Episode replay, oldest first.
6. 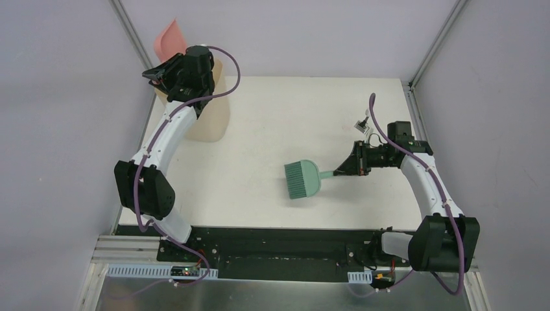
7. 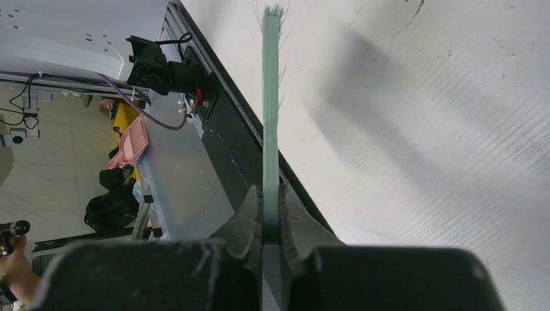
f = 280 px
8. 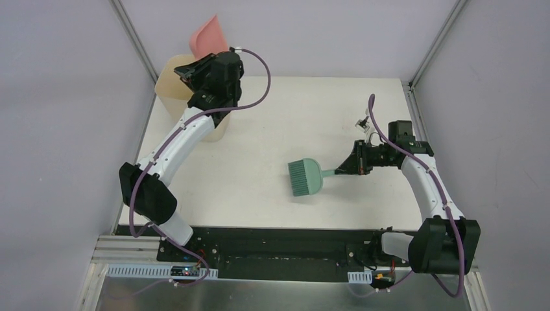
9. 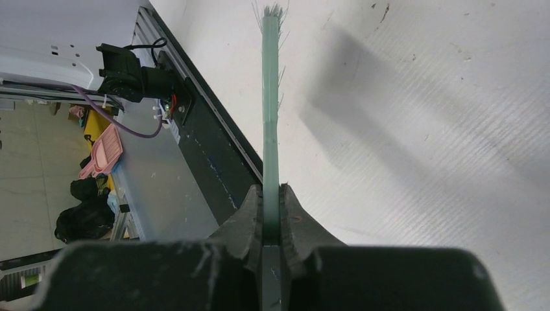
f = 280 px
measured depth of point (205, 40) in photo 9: 20.0 inches
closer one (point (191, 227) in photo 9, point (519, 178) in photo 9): Point (519, 178) in photo 9
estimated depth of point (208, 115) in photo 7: 22.7 inches
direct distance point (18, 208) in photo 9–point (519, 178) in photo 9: 125.2 inches
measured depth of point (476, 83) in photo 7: 8.8 inches
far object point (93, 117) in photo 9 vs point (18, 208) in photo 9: Point (93, 117) in photo 9
